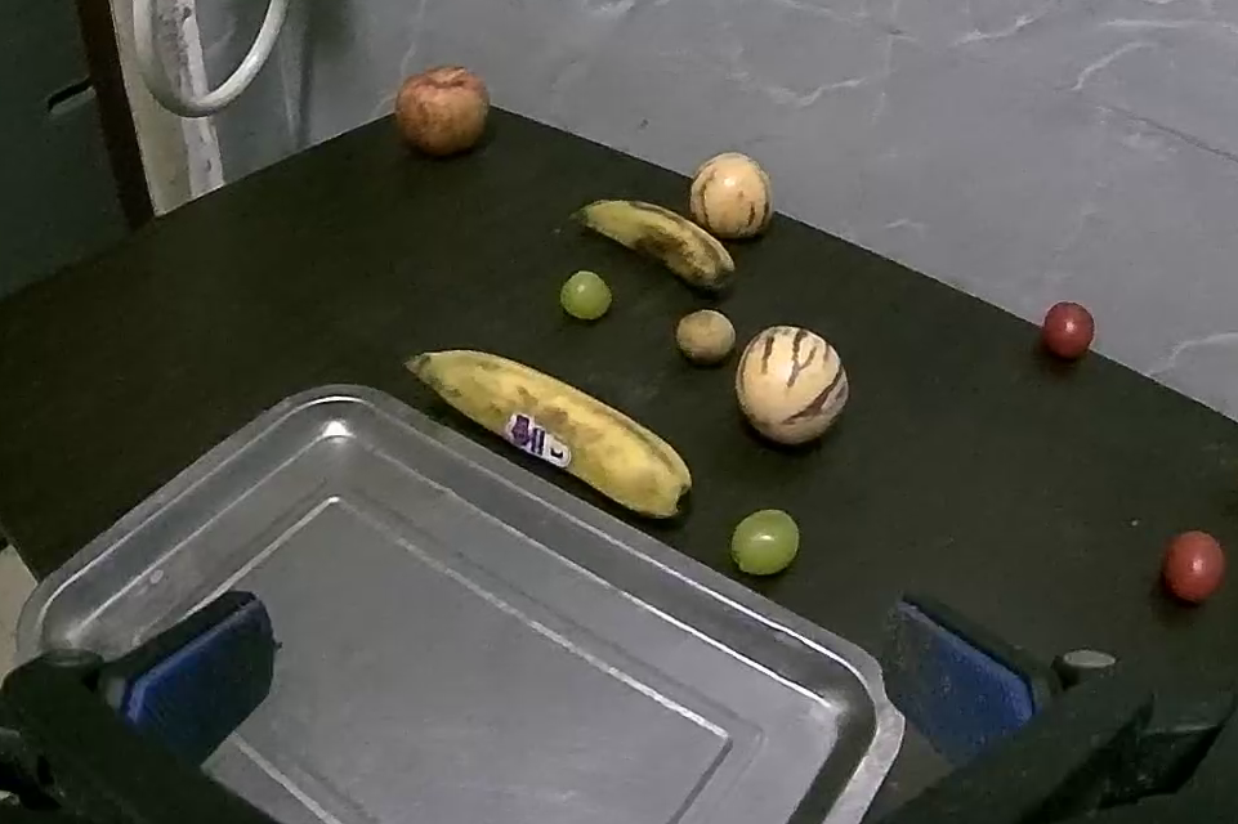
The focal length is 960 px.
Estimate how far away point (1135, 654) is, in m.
0.348
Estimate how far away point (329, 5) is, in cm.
82.3
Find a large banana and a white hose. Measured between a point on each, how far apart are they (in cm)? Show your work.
Large banana: at (557, 422), depth ≈ 41.7 cm
White hose: at (156, 74), depth ≈ 68.3 cm
Offset across the image ≈ 41.9 cm
Depth offset = 68.3 − 41.7 = 26.6 cm
Straight-line distance = √(offset across the image² + depth offset²) = √(41.9² + 26.6²) = 49.6 cm
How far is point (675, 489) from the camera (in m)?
0.392
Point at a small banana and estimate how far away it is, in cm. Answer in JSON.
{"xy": [635, 225], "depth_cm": 55.7}
